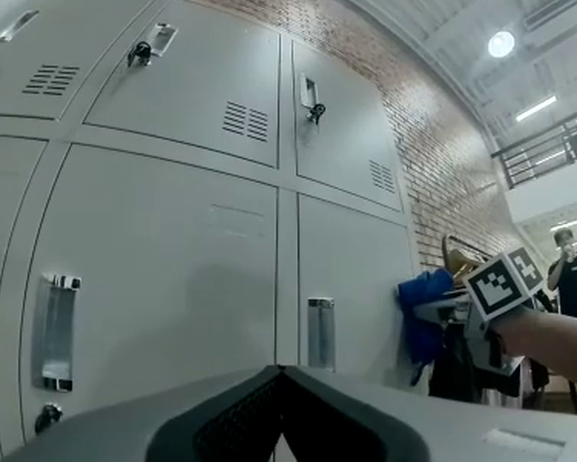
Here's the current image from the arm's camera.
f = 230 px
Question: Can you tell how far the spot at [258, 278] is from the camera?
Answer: Roughly 10.1 inches

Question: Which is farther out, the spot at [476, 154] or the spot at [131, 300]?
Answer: The spot at [476, 154]

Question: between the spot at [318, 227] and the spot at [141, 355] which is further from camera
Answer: The spot at [318, 227]

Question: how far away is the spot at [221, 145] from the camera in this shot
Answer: Roughly 11.7 inches

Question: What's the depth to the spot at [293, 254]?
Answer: Roughly 11.5 inches

